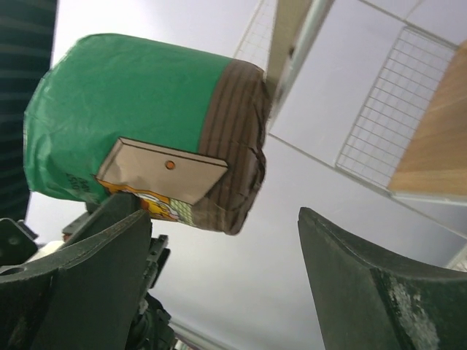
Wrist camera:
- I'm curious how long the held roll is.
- Roughly 14.1 cm at its longest.
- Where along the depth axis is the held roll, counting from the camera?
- About 15.2 cm from the camera.
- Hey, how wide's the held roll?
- It's about 9.2 cm across.
